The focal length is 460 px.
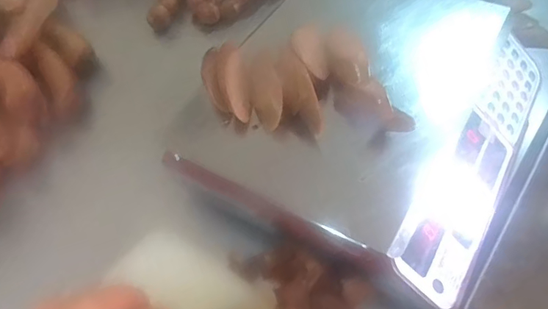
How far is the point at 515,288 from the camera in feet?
4.144

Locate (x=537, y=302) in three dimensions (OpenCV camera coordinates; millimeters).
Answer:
(750, 421, 1231)

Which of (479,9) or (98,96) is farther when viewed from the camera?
(98,96)

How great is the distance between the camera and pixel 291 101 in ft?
1.401

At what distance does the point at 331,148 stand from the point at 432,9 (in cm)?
21.6

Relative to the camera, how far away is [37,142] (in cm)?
60.6

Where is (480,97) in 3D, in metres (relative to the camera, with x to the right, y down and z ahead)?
(0.222, -0.062, 0.474)

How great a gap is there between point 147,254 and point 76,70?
323 millimetres

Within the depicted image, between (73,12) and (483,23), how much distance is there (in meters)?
0.648

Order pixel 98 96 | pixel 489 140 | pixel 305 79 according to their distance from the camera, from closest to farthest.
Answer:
pixel 305 79
pixel 489 140
pixel 98 96

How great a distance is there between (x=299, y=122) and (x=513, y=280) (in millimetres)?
1152

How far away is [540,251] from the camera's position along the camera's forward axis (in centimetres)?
129.7

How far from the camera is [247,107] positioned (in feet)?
1.507

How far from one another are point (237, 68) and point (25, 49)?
36.2 centimetres

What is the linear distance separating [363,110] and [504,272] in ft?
3.587

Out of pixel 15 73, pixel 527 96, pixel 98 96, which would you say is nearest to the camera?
pixel 527 96

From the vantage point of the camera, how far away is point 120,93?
677 mm

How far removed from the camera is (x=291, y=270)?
46.3 cm

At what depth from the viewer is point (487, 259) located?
1.434 feet

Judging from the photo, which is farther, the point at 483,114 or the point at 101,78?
the point at 101,78

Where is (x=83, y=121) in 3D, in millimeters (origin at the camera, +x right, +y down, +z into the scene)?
(-255, -45, 655)

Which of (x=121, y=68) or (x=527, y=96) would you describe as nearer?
(x=527, y=96)

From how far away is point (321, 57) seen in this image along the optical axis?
0.468 metres
